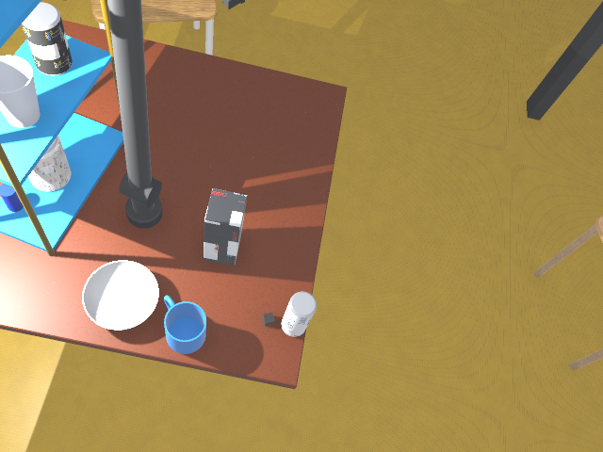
(1) Does the can @ (x=299, y=314) sit beyond the 7.8ft mark from the camera? Return a boolean.
Solution: false
(2) What depth would a depth sensor at the camera report for the cylinder @ (x=10, y=198)? [feet] Digits only.
Solution: 4.0
(3) I'd like to know which is nearer the camera: the box @ (x=223, y=226) or the cup @ (x=21, y=100).
Solution: cup
(4) Can you tell how far the point at (x=485, y=234) is from the camera? [feet] Digits only.
Solution: 8.2
(5) Determine whether the point at (x=522, y=390) is located at a distance greater than 10ft from the camera. Return a boolean.
Solution: false
(6) does the point at (x=216, y=284) exceed 7.5ft in distance from the camera
Return a boolean.
Solution: false
(7) Let me know the depth of the point at (x=547, y=379). [feet] Digits only.
Solution: 7.4
(8) Could you estimate how far the point at (x=134, y=143) is from the camera? [feet] Digits only.
Solution: 3.5
